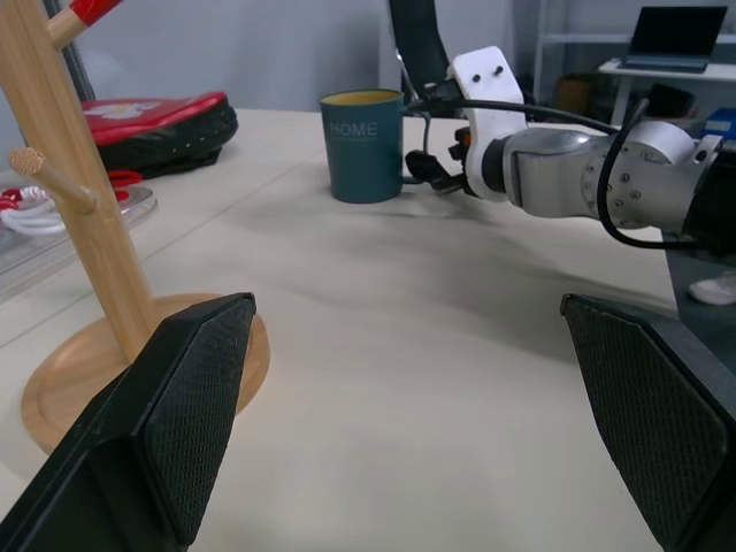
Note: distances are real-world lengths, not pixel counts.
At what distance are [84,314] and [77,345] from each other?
0.060 metres

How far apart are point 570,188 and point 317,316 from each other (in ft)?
0.612

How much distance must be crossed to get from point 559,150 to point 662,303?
0.117 metres

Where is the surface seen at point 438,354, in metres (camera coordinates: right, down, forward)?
(0.040, 0.044, 0.259)

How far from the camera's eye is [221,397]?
82mm

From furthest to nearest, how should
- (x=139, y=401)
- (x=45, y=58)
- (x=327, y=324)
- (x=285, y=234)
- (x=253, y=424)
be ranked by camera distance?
(x=285, y=234) > (x=327, y=324) > (x=253, y=424) > (x=45, y=58) > (x=139, y=401)

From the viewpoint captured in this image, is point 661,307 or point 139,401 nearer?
point 139,401

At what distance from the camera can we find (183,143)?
53.8 centimetres

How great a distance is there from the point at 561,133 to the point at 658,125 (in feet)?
0.196

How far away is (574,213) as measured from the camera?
0.310m

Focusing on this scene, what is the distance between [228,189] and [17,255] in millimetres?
209

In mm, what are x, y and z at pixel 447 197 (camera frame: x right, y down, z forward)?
(79, -79, 453)

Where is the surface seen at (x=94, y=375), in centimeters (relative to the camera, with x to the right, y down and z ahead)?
(-14.8, 5.4, 24.5)

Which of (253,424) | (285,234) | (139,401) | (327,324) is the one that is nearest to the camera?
(139,401)

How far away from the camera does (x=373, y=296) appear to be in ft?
1.024

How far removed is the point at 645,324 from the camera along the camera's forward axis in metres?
0.074

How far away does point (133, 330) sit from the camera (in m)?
0.231

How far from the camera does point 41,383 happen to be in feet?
0.796

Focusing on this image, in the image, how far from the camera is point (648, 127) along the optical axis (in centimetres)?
26.1

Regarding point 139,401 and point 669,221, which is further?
point 669,221

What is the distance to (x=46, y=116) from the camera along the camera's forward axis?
6.92 inches

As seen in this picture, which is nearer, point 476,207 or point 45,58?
point 45,58

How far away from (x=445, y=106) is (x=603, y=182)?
0.468ft
